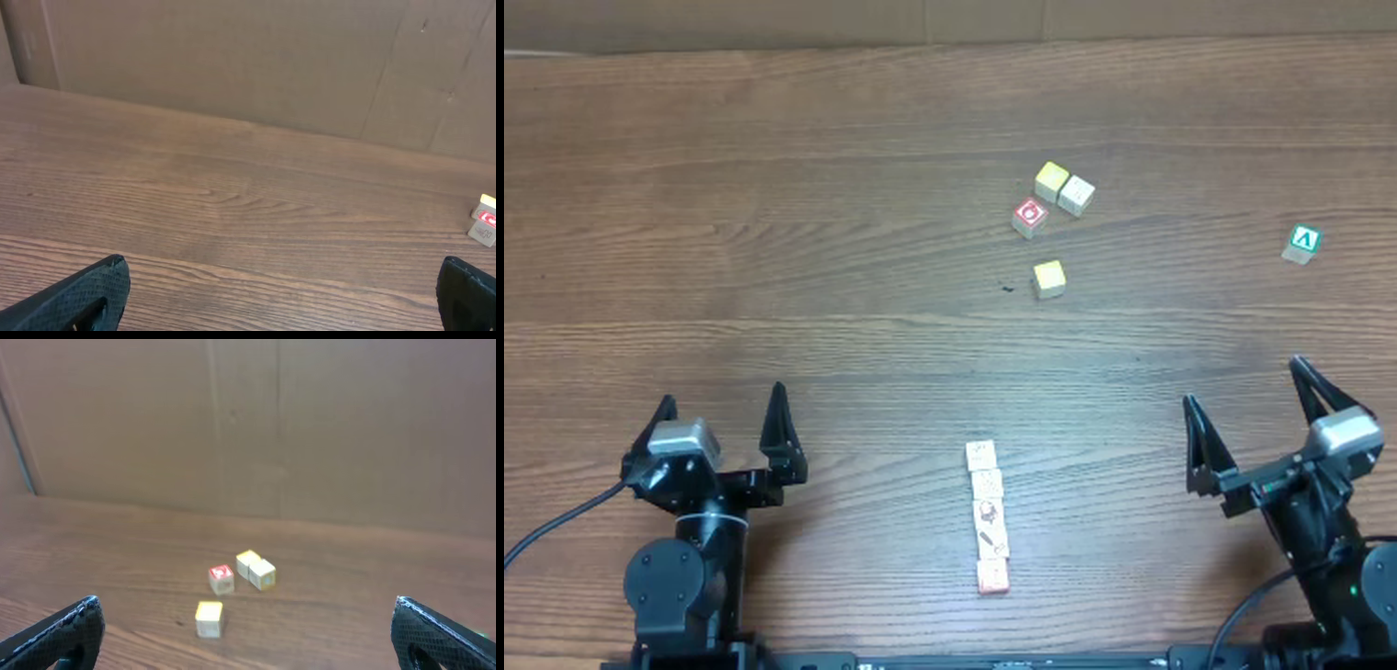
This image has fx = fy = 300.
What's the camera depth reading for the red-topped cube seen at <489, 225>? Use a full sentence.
The red-topped cube seen at <489, 225> has a depth from the camera of 38.4 centimeters.
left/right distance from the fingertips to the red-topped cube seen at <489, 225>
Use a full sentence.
The TCP must translate sideways to align with the red-topped cube seen at <489, 225>, by 27.3 centimeters right.
